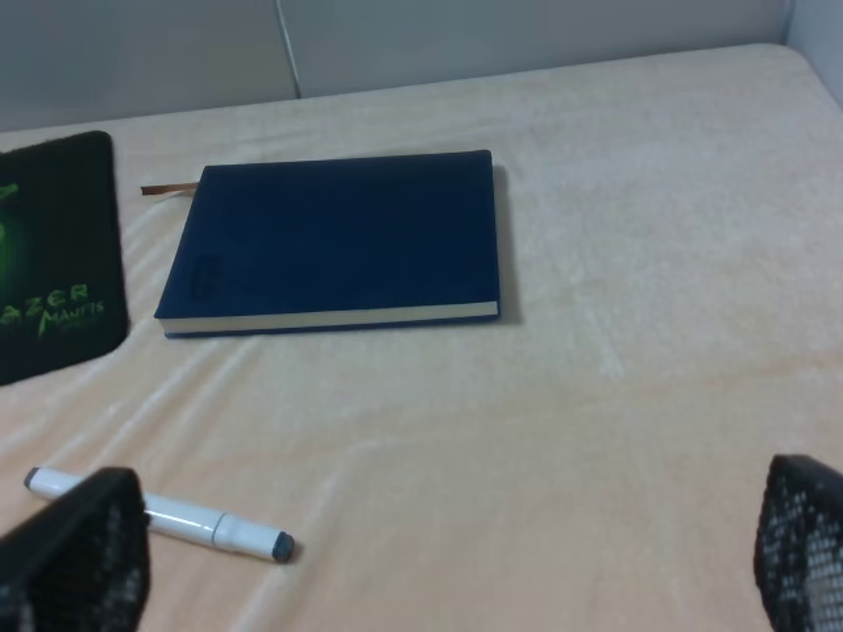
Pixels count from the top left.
Q1. Please say distance from gripper finger tip until the pen. A rough figure will do.
A1. 297 millimeters.

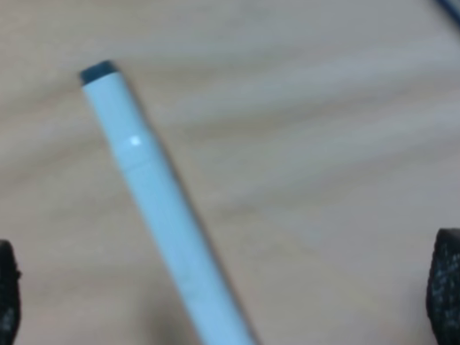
Q2. Please say distance from gripper finger tip until the pen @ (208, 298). A rough figure will do.
A2. 73 millimeters.

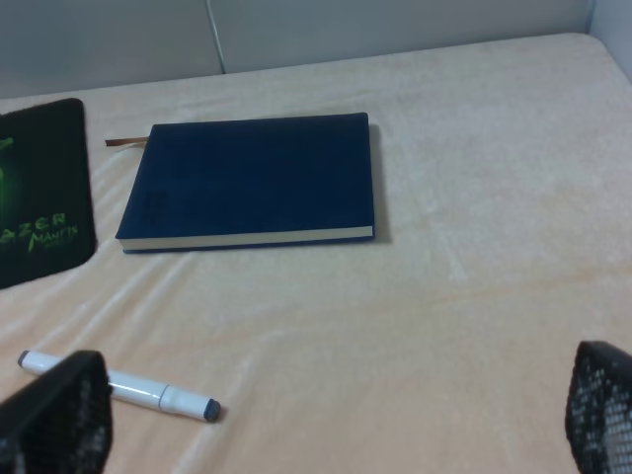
Q3. Please say distance from gripper finger tip until the notebook @ (271, 182). A rough figure will do.
A3. 411 millimeters.

